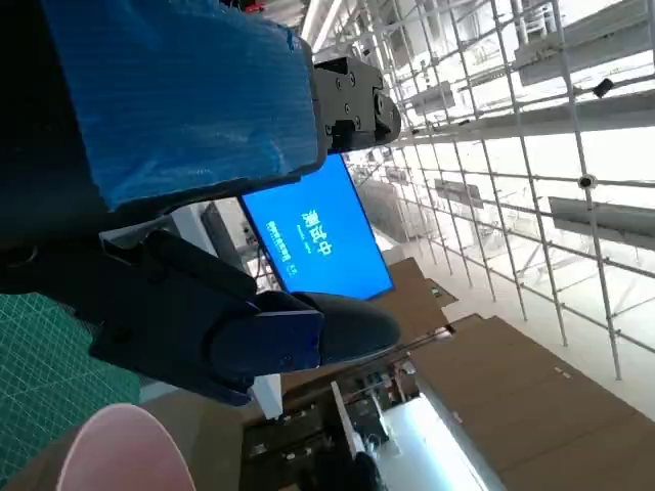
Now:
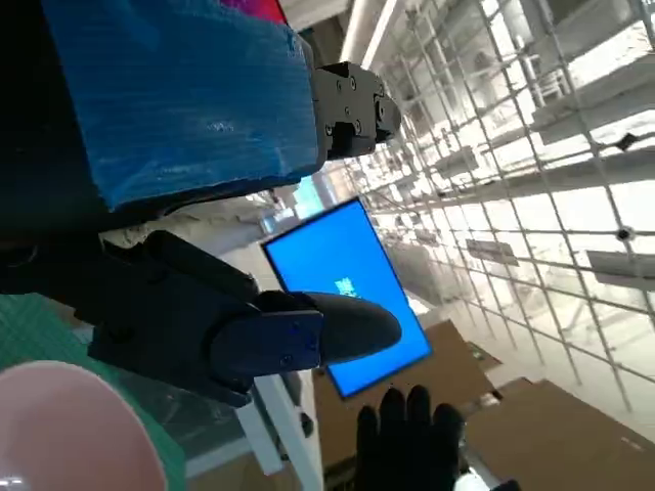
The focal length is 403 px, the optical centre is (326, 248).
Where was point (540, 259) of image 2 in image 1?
[505, 202]
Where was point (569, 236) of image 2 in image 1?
[534, 181]
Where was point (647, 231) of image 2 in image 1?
[608, 181]
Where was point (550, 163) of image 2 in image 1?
[525, 105]
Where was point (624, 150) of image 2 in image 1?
[600, 97]
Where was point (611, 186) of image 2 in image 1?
[582, 133]
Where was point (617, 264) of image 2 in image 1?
[576, 211]
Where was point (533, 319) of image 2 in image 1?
[491, 260]
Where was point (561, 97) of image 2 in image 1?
[545, 35]
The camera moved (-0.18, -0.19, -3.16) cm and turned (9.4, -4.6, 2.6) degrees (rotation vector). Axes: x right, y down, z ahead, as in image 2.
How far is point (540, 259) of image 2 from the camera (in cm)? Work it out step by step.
Match in image 1: (505, 202)
Lens distortion: small
Corrected for the turn = (505, 202) rotated by (-9.4, 4.6, -2.6) degrees = (543, 259)
Shift in x = 543 − 540 = 3 px, too small to triangulate
Depth ≈ 385.7 cm
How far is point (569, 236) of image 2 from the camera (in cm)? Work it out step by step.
Match in image 1: (534, 181)
Lens distortion: small
Corrected for the turn = (534, 181) rotated by (-9.4, 4.6, -2.6) degrees = (571, 236)
Shift in x = 571 − 569 = 2 px, too small to triangulate
Depth ≈ 336.2 cm
